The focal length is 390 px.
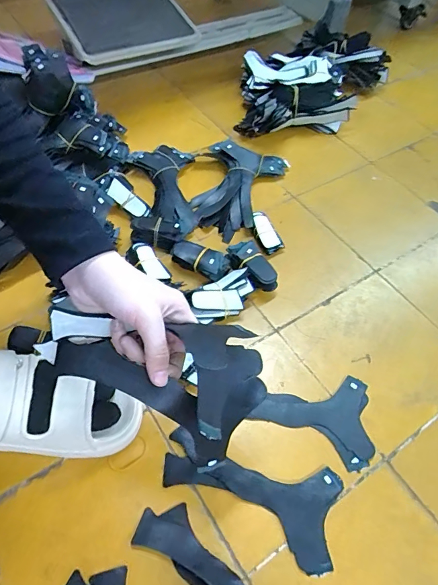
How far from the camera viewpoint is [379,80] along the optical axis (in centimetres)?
85.1

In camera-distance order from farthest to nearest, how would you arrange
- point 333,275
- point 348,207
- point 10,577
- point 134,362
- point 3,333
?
point 348,207 → point 333,275 → point 3,333 → point 10,577 → point 134,362

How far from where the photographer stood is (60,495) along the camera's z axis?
0.42 m

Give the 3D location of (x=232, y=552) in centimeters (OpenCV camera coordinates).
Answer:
(1.4, 26.1, 39.5)

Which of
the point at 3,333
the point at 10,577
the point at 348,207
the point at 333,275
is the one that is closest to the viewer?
the point at 10,577

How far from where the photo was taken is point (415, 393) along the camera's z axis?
494 mm

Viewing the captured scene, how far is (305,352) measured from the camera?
0.53 m

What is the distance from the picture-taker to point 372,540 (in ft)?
1.34

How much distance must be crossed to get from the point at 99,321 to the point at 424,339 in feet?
1.43

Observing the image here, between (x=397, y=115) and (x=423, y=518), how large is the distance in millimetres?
705

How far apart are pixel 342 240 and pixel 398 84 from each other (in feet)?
1.48

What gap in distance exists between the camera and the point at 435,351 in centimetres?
52.9

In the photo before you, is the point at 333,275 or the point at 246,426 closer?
the point at 246,426

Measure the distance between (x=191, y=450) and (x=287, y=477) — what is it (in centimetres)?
11.1

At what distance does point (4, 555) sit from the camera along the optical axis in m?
0.39

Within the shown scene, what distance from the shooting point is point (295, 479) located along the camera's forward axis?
0.43 metres

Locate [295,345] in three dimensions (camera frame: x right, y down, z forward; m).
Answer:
(0.105, 0.072, 0.535)

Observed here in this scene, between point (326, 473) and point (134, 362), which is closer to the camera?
point (134, 362)

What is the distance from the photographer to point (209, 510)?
419 mm

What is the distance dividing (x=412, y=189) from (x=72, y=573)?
0.73 metres

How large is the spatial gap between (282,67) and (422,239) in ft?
1.46

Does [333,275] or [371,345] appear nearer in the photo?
[371,345]

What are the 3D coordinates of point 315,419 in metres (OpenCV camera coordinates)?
(0.117, 0.154, 0.479)
